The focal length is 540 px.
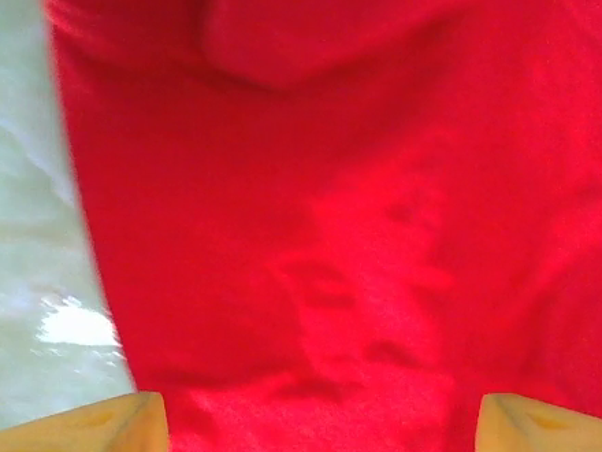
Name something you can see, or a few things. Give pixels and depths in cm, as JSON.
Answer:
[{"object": "red cloth", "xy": [397, 233], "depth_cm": 20.0}]

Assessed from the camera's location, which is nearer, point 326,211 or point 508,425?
point 508,425

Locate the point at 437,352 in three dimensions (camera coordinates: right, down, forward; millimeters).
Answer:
(55, 51, 217)

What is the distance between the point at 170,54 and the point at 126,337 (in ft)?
0.303

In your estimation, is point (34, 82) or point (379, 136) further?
point (379, 136)

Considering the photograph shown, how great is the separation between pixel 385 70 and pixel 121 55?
0.268 feet

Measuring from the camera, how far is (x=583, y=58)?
0.678 feet

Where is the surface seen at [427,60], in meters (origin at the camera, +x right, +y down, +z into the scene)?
(0.043, -0.055, 0.178)

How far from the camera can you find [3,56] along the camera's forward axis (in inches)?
5.97

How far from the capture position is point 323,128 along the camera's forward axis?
0.176 meters

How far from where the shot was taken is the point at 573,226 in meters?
0.227

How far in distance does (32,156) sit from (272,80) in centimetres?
7.5

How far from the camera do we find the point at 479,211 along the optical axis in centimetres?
20.8

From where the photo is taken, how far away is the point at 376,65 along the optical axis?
0.173 metres

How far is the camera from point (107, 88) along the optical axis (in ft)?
0.510

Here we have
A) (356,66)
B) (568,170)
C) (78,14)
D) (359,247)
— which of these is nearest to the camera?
(78,14)

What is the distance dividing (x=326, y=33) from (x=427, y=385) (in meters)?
0.142

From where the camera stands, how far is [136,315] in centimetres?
17.9
